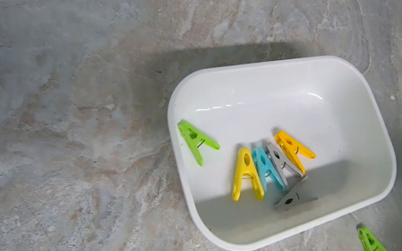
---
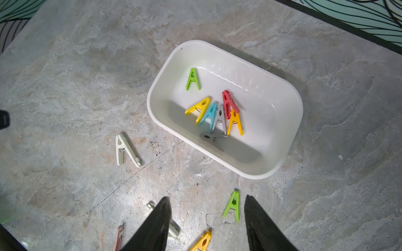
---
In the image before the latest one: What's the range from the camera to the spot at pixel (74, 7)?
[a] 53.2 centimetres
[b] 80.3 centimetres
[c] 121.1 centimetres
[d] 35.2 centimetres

[d]

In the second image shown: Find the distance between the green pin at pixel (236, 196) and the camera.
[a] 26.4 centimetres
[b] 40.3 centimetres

[a]

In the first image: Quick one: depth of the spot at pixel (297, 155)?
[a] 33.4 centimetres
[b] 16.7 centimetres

[a]

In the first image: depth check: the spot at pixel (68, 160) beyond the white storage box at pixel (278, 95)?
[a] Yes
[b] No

[b]

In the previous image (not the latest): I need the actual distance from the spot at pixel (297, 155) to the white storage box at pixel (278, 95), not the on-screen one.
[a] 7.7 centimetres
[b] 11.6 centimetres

[a]

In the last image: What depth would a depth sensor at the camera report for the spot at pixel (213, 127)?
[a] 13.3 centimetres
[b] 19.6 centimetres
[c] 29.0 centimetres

[c]

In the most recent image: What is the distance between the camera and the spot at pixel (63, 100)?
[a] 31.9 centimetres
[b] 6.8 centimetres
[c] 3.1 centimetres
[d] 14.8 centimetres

[a]

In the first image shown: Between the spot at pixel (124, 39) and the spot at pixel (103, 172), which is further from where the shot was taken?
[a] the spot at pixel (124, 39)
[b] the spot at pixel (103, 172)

[a]

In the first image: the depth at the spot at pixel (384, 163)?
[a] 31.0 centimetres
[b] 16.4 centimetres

[a]

